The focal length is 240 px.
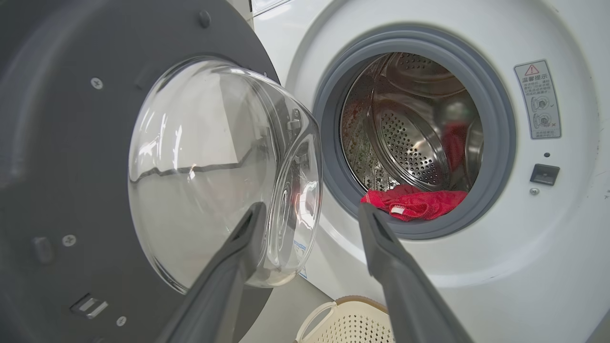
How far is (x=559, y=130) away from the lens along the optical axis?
0.232 meters

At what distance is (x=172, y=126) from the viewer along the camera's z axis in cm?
20.2

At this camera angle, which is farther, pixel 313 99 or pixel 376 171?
pixel 376 171

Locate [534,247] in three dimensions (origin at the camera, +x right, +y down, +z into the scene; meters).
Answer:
(0.287, 0.071, 0.279)

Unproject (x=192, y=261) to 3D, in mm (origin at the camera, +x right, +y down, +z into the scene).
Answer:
(-109, 68, 225)

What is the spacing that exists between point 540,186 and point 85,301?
1.458 ft

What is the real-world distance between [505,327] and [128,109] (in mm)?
532

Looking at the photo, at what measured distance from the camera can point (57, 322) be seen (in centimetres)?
13.6

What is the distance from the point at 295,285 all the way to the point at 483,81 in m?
0.709

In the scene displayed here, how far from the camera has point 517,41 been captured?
23.0cm

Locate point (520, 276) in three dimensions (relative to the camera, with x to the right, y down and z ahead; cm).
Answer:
(28.2, 11.1, 29.2)

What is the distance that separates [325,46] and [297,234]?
0.326 m

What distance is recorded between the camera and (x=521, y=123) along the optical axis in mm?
255

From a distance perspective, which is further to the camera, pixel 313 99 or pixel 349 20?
pixel 313 99

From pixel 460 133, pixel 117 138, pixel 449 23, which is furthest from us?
pixel 460 133

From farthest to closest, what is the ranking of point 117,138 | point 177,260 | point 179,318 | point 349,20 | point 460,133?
point 460,133, point 349,20, point 177,260, point 117,138, point 179,318

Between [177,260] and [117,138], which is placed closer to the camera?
[117,138]

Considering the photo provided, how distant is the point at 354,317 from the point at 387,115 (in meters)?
0.607

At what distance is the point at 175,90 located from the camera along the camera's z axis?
206 millimetres

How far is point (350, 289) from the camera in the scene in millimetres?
586

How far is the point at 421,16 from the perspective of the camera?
0.933 ft

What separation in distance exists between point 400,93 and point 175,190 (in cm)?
70.7

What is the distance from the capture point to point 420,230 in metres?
0.397
